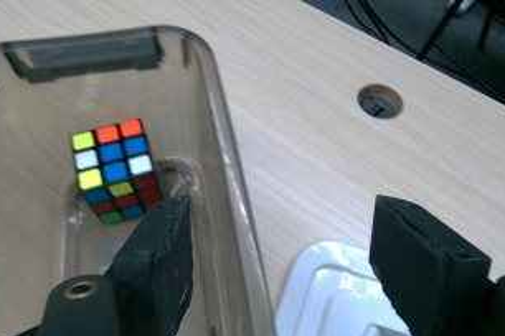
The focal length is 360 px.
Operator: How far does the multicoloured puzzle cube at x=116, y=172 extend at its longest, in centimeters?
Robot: 7.6 centimeters.
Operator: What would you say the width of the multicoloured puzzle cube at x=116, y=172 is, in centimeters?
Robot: 5.4 centimeters.
